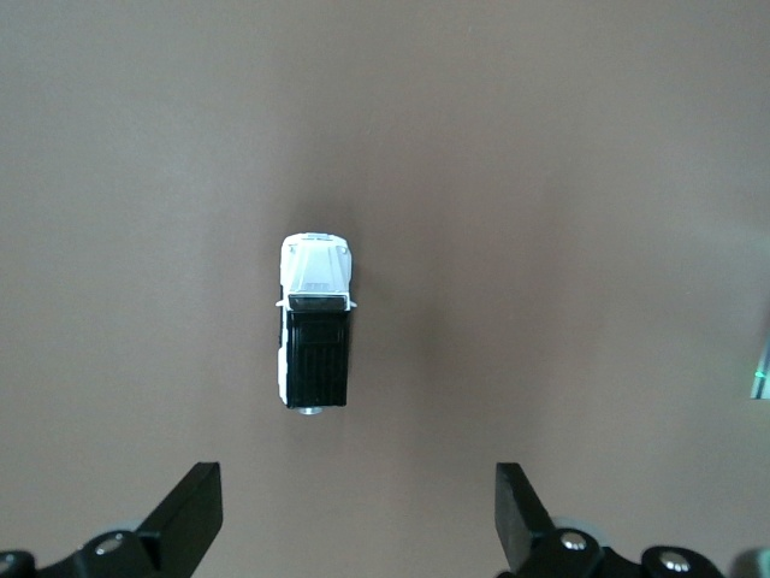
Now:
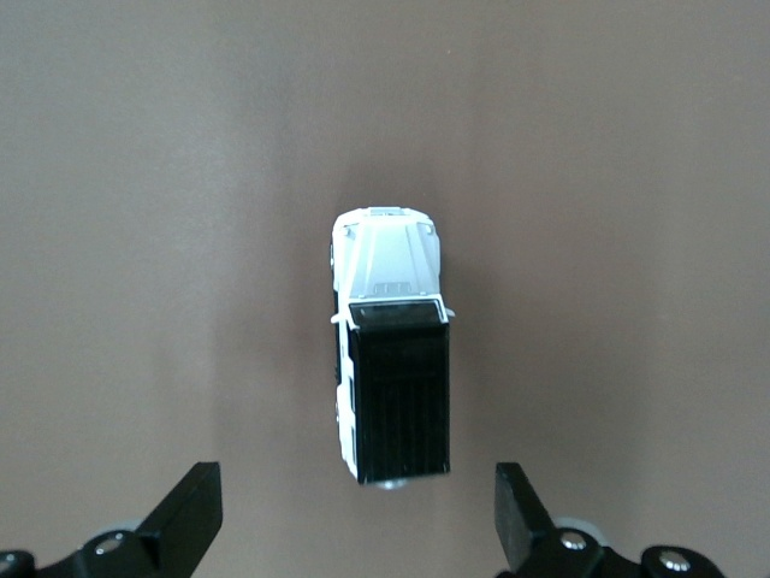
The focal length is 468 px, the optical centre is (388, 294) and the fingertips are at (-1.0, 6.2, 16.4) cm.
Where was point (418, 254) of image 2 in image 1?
[335, 266]
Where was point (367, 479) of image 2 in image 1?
[293, 405]
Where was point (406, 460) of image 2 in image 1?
[318, 395]
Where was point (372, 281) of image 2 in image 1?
[304, 281]
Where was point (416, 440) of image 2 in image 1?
[325, 382]
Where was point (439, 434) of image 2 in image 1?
[340, 380]
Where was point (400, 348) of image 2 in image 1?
[318, 324]
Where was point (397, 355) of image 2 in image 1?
[316, 329]
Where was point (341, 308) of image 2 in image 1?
[284, 297]
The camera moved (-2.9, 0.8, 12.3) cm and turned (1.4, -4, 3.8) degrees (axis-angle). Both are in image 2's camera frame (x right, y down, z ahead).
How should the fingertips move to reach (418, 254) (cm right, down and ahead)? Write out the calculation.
Same point in image 1: (335, 266)
Lens distortion: small
With the camera's turn undone = (335, 266) rotated by (-1.4, 4, -3.8) degrees = (367, 280)
Disparity in x = 367 - 418 = -51 px
Pixels from centre = 367 - 388 = -21 px
Depth = (focal length * move right - pixels from centre * move ahead) / disparity = (468 * (-2.9) - (-21) * 12.3) / (-51) = (-1357.2 - (-258.3)) / (-51) = -1098.9 / (-51) = 21.5 cm
Right of the camera = (x - centre x) * depth / focal length = (418 - 388) * 21.5 / 468 = 1.4 cm
Down from the camera = (y - centre y) * depth / focal length = (254 - 294) * 21.5 / 468 = -1.8 cm
From the fingertips = (right, down, depth) - fingertips = (1.4, -1.8, 21.5) - (-1.0, 6.2, 16.4) = (2.4, -8.0, 5.1) cm
Between the fingers? no
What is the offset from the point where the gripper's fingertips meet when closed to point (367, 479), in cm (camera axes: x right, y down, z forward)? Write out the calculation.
Same point in image 1: (293, 405)
Lens distortion: small
With the camera's turn undone = (293, 405) rotated by (-1.4, 4, -3.8) degrees = (334, 421)
Disparity in y = 421 - 479 = -58 px
Pixels from centre = 421 - 294 = 127 px
Depth = (focal length * move down - pixels from centre * move ahead) / disparity = (468 * 0.8 - 127 * 12.3) / (-58) = (374.4 - 1562.1) / (-58) = -1187.7 / (-58) = 20.5 cm
Right of the camera = (x - centre x) * depth / focal length = (367 - 388) * 20.5 / 468 = -0.9 cm
Down from the camera = (y - centre y) * depth / focal length = (479 - 294) * 20.5 / 468 = 8.1 cm
From the fingertips = (right, down, depth) - fingertips = (-0.9, 8.1, 20.5) - (-1.0, 6.2, 16.4) = (0.1, 1.9, 4.1) cm
Between the fingers? no
